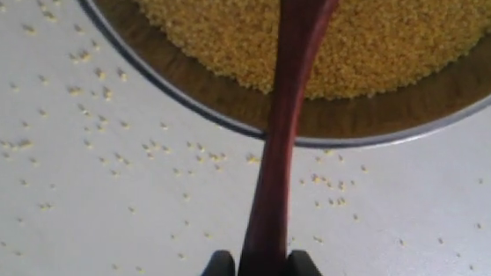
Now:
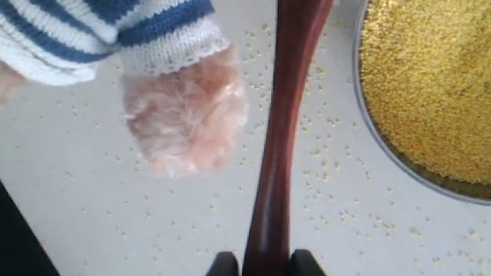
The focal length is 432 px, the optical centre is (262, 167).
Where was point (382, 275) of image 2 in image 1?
[218, 219]
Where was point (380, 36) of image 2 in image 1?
out of view
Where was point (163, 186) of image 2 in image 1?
out of view
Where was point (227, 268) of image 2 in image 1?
on the gripper
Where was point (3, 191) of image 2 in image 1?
out of view
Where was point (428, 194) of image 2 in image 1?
hidden
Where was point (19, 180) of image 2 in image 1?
out of view
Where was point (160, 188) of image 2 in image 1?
out of view
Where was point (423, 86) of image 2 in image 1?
out of view
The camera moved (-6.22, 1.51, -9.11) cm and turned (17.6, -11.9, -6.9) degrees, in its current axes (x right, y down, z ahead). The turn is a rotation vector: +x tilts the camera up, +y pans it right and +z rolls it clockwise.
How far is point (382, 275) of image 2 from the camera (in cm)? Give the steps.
Match in image 1: (218, 219)
Lens distortion: small
Corrected for the turn = (218, 219) rotated by (-17.6, 11.9, 6.9) degrees = (294, 363)
Shift in x = 294 - 382 = -88 px
Pixels from centre = 294 - 262 = 32 px
Depth = (focal length × move right - pixels from centre × move ahead) / shift = (432 × (-6.22) - 32 × (-9.11)) / (-88) = (-2687.04 - (-291.52)) / (-88) = -2395.52 / (-88) = 27.2 cm
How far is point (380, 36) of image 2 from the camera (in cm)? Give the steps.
Match in image 1: out of view, so can't triangulate
Depth by eye ≈ 20.8 cm
